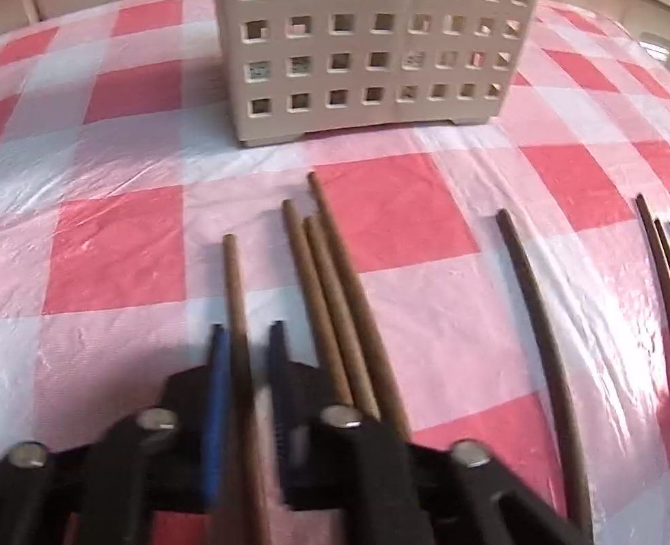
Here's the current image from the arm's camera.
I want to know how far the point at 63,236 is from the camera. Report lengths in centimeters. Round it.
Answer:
Roughly 15 cm.
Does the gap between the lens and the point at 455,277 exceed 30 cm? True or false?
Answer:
False.
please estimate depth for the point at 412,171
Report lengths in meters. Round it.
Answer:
0.19 m or so.
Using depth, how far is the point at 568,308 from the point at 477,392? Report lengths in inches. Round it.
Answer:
I'd say 2 in.
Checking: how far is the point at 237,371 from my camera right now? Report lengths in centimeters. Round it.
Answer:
About 13 cm from the camera.
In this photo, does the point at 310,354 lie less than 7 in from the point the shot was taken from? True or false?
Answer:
True.
